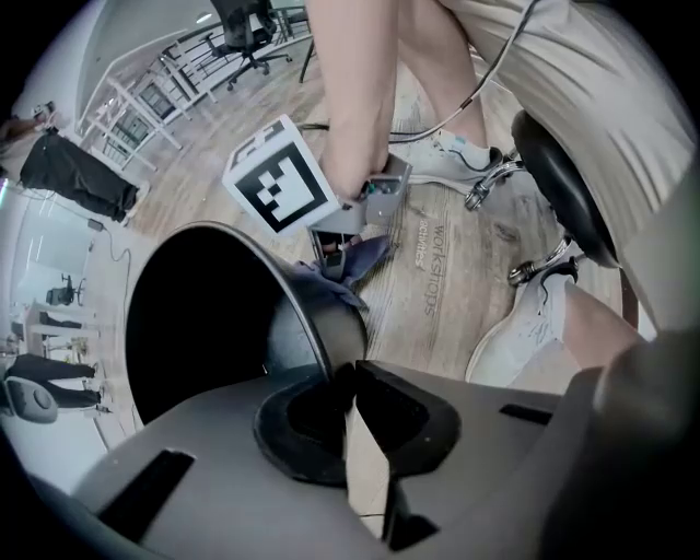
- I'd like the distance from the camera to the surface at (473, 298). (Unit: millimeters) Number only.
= 290
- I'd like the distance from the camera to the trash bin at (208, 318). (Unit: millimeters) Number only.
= 148
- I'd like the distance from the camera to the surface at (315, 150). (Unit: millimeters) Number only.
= 416
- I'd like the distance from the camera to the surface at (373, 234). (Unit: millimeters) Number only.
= 340
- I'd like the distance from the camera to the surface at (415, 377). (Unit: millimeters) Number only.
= 76
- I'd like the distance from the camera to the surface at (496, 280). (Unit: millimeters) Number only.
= 290
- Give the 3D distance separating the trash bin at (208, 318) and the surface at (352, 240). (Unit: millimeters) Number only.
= 215
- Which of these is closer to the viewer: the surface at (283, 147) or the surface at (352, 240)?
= surface at (283, 147)
